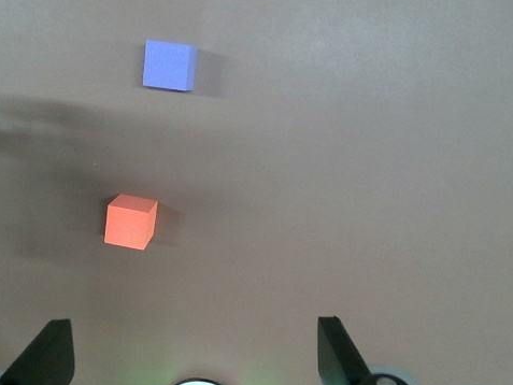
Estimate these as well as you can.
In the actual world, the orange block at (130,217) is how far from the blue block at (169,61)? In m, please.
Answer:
Roughly 0.229 m
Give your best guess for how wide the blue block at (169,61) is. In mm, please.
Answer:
Roughly 68 mm
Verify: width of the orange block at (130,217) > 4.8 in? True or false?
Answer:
False
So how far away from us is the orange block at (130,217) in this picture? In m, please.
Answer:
Roughly 0.607 m
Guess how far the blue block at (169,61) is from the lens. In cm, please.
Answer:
Roughly 55.5 cm
